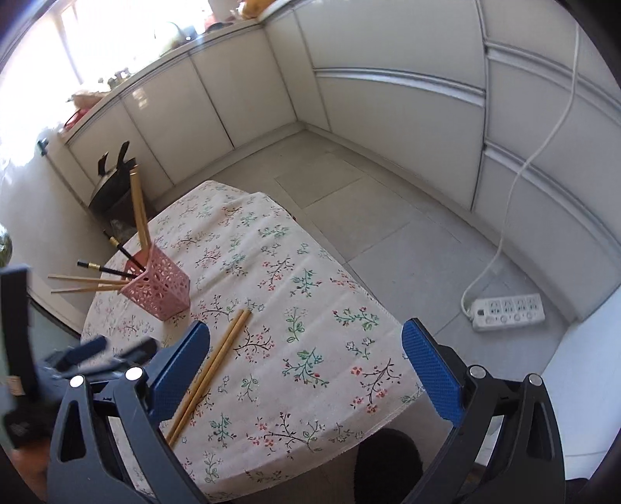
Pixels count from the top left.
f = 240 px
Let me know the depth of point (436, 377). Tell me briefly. About 7.2 centimeters.
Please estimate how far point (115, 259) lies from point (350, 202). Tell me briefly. ~77.5 centimeters
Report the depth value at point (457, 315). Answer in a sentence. I'd say 46.2 centimeters.
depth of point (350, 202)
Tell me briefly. Somewhere near 80.1 centimeters.
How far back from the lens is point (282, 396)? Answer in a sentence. It's about 22.9 centimeters away.
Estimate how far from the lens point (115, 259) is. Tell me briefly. Looks like 52.6 centimeters.
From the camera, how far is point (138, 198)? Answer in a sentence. I'd estimate 25.7 centimeters.
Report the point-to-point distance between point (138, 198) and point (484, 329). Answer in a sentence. It comes to 67.9 centimeters.
